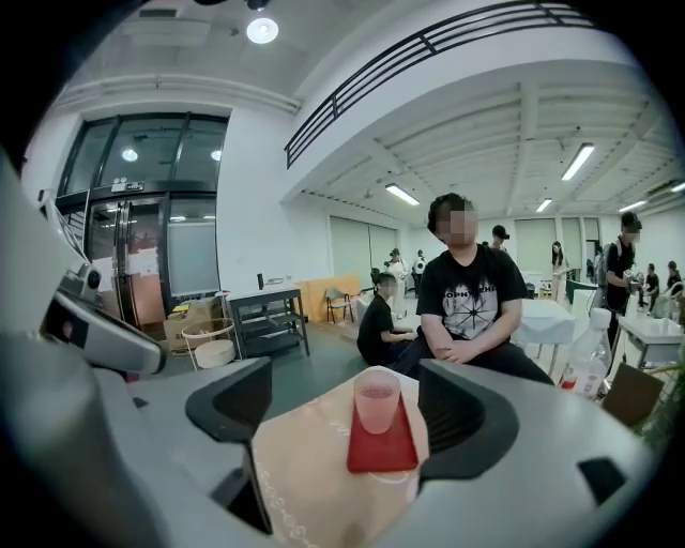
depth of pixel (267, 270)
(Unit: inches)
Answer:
~109.5 inches
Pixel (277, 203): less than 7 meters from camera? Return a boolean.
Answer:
True
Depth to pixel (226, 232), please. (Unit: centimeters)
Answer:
~229.9 centimeters
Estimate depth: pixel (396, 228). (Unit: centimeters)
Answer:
~503.0 centimeters
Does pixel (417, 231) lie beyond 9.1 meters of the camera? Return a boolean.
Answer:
False
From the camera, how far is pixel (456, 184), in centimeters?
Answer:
~280.1 centimeters
